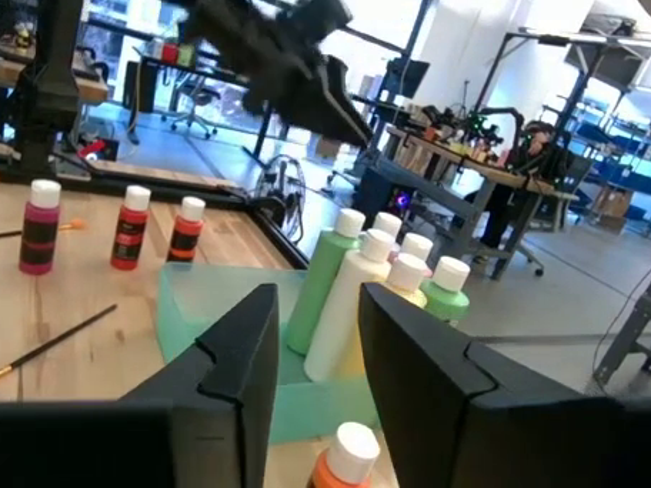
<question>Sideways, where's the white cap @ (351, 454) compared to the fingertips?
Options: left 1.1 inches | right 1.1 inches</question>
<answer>right 1.1 inches</answer>
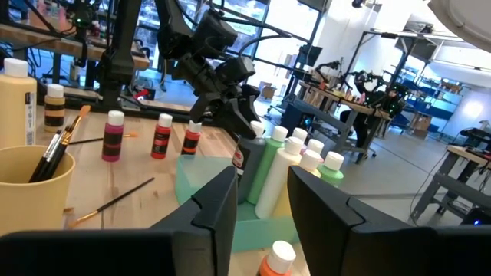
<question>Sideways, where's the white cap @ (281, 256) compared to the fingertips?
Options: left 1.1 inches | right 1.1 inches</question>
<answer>right 1.1 inches</answer>
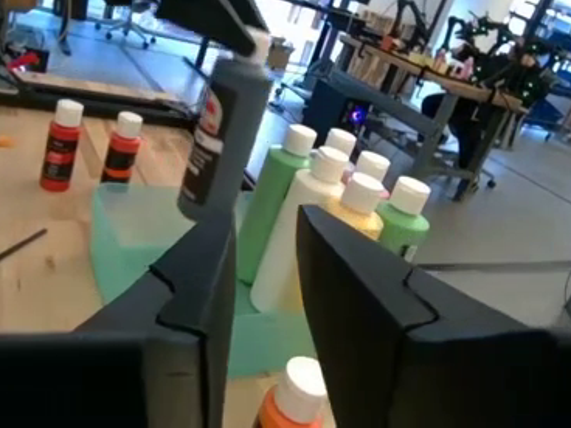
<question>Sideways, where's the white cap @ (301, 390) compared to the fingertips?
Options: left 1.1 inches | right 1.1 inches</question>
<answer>right 1.1 inches</answer>
